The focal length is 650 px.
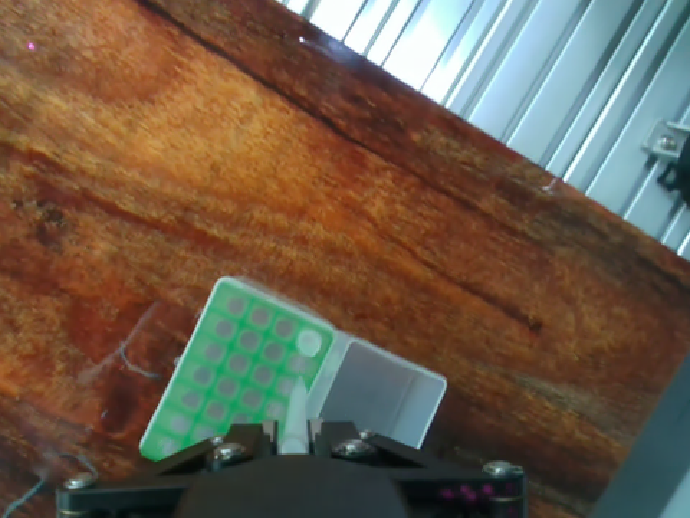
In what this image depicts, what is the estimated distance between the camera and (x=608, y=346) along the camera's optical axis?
58.5cm

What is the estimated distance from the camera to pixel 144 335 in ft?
1.79

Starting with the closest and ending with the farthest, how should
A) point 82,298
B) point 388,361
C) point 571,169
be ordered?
1. point 388,361
2. point 82,298
3. point 571,169

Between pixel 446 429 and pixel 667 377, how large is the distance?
199 mm

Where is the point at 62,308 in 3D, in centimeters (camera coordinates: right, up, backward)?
(-23.9, -4.2, -53.7)

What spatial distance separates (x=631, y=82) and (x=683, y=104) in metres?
0.05

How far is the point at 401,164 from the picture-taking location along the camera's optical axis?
1.849 ft

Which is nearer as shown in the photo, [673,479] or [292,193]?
[292,193]

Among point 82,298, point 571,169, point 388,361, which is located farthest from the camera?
point 571,169

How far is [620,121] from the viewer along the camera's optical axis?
0.58m

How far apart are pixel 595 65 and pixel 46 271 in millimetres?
504

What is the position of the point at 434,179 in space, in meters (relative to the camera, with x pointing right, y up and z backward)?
(0.077, 0.069, -0.567)

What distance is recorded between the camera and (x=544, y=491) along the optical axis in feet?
1.91

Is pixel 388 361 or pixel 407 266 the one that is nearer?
pixel 388 361

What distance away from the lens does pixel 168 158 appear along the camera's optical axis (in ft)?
1.78

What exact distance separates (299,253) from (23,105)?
0.26 metres

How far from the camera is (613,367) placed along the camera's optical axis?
585mm

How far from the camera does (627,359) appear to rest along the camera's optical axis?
58.7cm

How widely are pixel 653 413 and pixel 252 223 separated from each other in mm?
387

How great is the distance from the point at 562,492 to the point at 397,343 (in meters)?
0.20

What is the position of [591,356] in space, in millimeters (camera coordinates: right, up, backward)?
(214, -84, -583)

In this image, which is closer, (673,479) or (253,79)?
(253,79)

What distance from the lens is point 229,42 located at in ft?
1.79
